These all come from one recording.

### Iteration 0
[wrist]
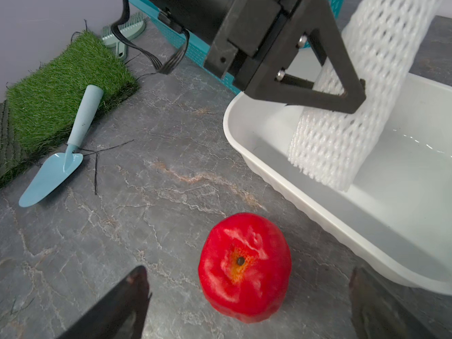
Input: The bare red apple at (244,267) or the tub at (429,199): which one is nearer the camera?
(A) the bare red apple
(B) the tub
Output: (A)

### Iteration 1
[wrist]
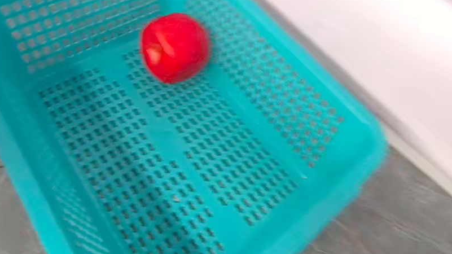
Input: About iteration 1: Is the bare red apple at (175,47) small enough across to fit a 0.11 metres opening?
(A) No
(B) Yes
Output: (B)
